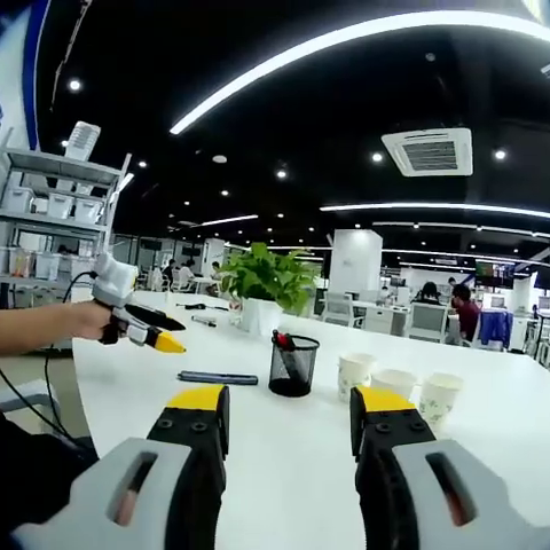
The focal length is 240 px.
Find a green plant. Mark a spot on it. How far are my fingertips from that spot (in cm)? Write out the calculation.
Where the fingertips would meet: at (301, 378), depth ≈ 12.8 cm
Green plant: at (259, 274), depth ≈ 82.1 cm
Ahead = object depth - fingertip depth = 82.1 - 12.8 = 69.3 cm
Right of the fingertips ≈ -8.7 cm
Down from the fingertips ≈ -7.4 cm
Straight-line distance = √(ahead² + right² + down²) = √(69.3² + (-8.7)² + (-7.4)²) = 70.2 cm
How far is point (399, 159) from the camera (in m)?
2.307
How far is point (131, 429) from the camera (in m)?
0.210
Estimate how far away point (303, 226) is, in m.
5.159
